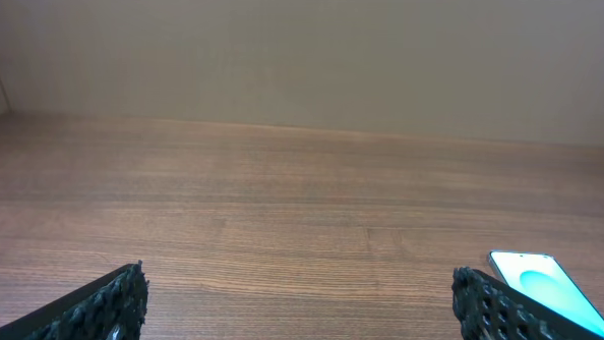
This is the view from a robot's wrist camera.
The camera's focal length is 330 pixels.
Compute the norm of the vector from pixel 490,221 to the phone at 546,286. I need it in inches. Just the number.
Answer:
4.2
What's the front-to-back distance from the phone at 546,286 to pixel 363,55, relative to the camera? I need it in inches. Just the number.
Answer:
9.5
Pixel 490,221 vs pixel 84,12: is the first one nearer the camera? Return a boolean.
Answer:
true
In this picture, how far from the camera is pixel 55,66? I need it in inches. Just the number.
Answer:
22.6
